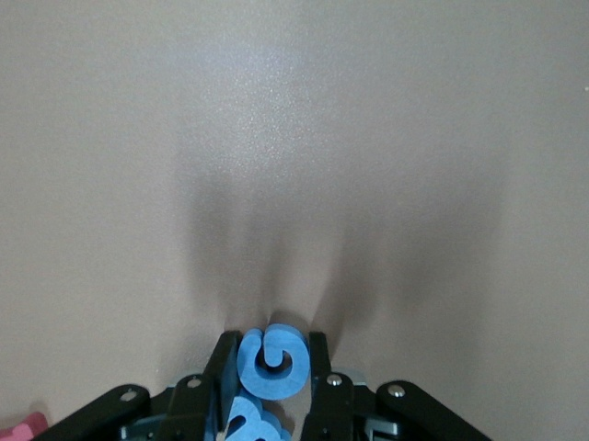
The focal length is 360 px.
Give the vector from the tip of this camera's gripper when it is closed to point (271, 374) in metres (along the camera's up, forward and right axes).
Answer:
(-0.006, -0.010, 0.000)

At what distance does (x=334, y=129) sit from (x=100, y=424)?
0.127m

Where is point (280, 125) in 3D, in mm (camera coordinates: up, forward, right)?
(40, 148, -7)

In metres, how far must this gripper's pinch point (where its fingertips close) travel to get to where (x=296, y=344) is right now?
0.020

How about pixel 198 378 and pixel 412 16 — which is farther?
pixel 412 16

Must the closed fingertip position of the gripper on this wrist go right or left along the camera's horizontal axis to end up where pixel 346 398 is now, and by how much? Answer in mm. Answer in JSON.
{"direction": "right", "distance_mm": 26}

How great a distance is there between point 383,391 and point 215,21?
0.496ft

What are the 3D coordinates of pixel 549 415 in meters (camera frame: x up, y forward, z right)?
(-0.086, 0.157, 0.112)

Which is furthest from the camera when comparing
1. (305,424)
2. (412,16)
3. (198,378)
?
(412,16)

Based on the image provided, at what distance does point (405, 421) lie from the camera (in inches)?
3.82

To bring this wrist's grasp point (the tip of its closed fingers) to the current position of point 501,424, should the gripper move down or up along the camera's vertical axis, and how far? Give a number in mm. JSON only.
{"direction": "down", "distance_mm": 31}

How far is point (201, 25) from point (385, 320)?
146mm

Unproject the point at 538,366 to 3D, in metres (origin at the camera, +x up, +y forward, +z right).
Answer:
(-0.063, 0.155, 0.106)

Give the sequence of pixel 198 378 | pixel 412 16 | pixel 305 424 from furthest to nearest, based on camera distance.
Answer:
pixel 412 16, pixel 198 378, pixel 305 424

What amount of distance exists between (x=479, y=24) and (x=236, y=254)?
0.137 metres

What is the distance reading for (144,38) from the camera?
0.146 meters

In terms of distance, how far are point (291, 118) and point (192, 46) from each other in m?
0.050

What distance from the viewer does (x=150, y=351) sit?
0.159 m

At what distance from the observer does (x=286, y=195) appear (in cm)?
15.1

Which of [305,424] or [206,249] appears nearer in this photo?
[305,424]

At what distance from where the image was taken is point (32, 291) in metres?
0.158

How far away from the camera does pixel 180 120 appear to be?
14.9 centimetres

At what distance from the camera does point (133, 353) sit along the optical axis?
0.160m

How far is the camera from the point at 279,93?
14.7 cm

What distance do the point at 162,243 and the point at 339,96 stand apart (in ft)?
0.319

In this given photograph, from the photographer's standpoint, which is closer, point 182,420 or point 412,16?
point 182,420

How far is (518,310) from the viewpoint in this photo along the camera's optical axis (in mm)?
152
